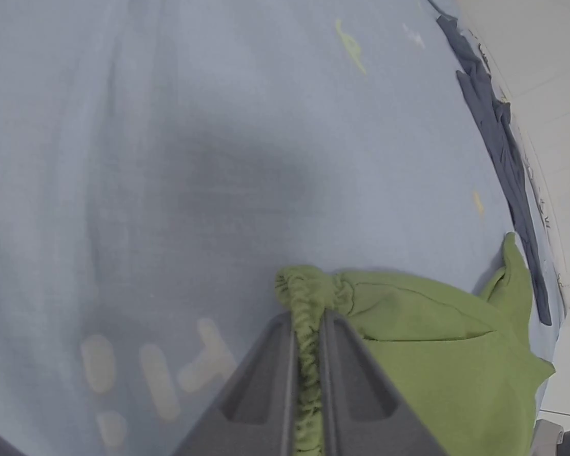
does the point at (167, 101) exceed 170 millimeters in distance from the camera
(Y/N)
N
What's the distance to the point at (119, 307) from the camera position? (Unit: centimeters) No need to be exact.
7 centimeters
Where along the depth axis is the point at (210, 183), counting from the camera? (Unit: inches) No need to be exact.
4 inches
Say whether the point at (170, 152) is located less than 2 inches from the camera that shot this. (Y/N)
N
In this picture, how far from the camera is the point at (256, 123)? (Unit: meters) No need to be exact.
0.11 meters
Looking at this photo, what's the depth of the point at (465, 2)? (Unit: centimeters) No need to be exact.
68 centimeters
